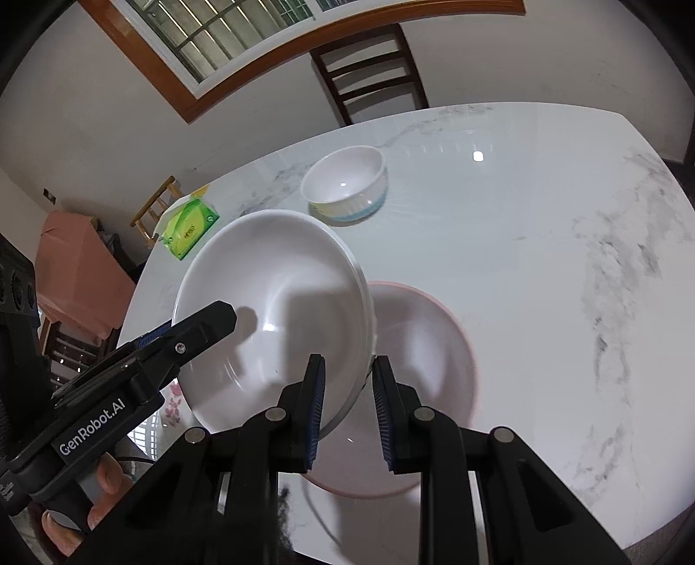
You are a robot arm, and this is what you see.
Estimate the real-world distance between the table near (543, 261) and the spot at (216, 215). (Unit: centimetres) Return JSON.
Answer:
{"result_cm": 59.3}
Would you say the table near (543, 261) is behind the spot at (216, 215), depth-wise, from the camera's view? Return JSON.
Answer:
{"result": false}
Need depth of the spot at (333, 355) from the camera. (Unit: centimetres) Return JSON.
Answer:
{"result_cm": 15.3}
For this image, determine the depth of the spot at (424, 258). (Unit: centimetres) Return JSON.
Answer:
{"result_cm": 28.4}
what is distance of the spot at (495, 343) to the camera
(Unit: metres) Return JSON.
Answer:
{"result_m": 0.214}
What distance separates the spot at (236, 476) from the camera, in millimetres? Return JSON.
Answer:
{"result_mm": 50}
